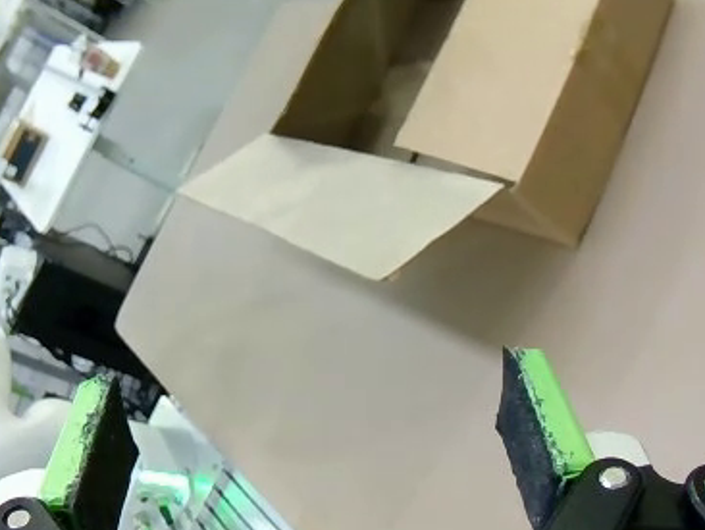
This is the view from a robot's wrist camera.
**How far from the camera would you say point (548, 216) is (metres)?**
0.507 m from the camera.

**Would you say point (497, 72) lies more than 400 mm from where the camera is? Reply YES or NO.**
YES

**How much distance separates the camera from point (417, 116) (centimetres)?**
Maybe 55.4 cm.

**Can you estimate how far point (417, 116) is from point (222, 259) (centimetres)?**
The distance is about 44.0 cm.

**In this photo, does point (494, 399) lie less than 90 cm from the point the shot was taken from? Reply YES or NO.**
YES

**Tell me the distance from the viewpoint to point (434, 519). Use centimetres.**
Close to 54.3 cm.

